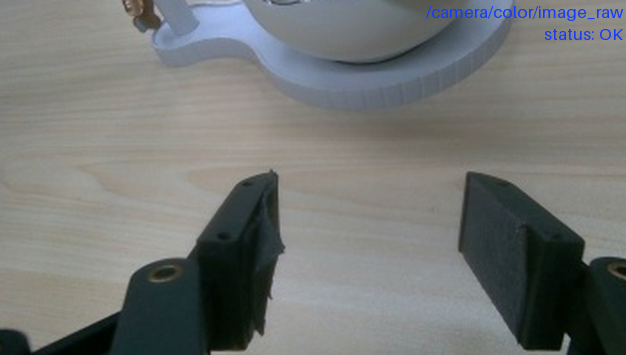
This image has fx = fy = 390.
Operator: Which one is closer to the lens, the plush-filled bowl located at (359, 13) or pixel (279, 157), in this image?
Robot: The plush-filled bowl located at (359, 13)
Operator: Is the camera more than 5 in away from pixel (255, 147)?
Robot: Yes
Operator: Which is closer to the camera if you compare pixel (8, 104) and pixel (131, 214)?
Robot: Pixel (131, 214)
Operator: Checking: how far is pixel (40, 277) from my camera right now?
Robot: 8.4 in
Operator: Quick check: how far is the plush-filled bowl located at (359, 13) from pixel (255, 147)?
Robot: 3.8 in
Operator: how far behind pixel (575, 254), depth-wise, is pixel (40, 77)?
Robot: 10.9 in
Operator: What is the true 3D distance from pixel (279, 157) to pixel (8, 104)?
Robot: 10.4 in
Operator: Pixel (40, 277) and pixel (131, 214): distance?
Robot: 2.2 in
